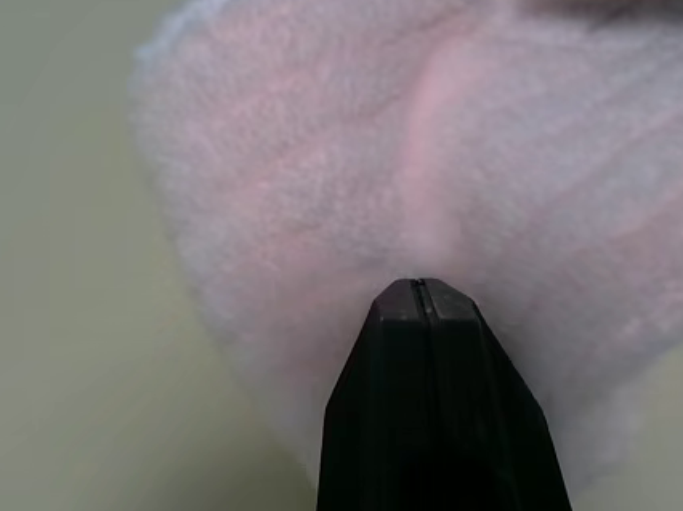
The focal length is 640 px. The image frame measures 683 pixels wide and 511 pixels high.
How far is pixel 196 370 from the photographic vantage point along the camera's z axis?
0.500ft

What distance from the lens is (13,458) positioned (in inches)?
5.99

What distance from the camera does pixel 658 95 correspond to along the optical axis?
167mm

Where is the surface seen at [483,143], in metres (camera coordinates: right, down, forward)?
(0.038, -0.030, 0.169)

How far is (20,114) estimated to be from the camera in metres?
0.207

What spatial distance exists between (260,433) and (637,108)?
12.9 centimetres

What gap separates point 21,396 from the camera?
0.523ft

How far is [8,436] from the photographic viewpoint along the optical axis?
15.5 cm

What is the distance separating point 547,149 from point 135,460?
5.04 inches

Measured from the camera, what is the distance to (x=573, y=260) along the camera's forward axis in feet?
0.510

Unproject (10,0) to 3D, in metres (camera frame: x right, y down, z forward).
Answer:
(-0.120, -0.092, 0.226)

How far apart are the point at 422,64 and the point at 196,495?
0.420ft

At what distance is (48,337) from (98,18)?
11.2cm

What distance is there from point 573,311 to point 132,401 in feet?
0.358

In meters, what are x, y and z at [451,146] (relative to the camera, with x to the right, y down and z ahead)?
(0.030, -0.030, 0.170)

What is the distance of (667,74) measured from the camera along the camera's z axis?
16.9cm

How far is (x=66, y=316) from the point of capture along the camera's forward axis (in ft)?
0.552

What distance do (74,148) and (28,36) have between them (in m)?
0.057
